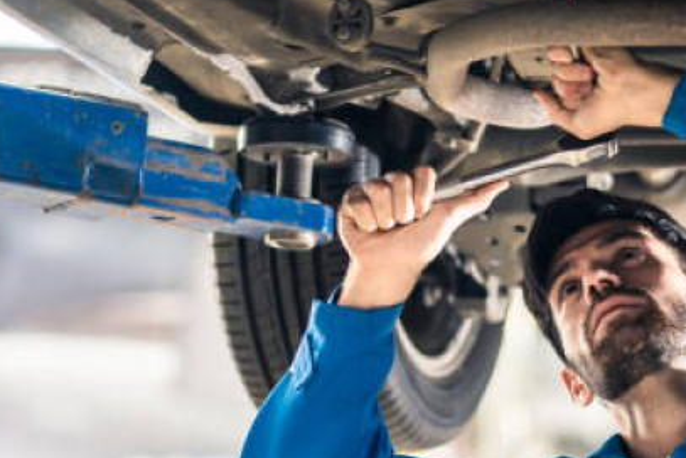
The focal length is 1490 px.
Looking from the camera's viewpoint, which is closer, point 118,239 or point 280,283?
point 280,283

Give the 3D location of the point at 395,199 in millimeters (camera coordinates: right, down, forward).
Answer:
(64, -36, 1841)

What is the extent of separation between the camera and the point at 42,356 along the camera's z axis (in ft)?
37.4

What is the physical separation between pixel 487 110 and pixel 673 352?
387 mm

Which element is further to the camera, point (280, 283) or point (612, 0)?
point (280, 283)

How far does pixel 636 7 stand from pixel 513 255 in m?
0.94

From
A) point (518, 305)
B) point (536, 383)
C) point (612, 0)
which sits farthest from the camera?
point (536, 383)

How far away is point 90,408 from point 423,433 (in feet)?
30.0

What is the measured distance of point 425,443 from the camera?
2.55 m

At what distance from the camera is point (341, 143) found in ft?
6.63

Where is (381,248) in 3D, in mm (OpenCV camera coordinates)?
(48, 24, 1863)

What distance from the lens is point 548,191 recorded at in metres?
2.40

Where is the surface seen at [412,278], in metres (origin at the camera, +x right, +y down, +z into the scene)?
(0.09, 0.06, 1.89)

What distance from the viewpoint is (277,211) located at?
1891mm

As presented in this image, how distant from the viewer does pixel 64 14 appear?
1.72m

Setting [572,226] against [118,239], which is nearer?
[572,226]

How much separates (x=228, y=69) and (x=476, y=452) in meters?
8.59

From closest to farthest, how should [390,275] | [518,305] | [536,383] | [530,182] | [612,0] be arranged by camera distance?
1. [612,0]
2. [390,275]
3. [530,182]
4. [518,305]
5. [536,383]

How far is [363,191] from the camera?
1868mm

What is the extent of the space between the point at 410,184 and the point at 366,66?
0.16 m

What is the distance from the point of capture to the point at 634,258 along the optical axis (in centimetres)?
198

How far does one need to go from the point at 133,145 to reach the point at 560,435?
31.3 feet

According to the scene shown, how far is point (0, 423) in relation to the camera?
11.0 metres
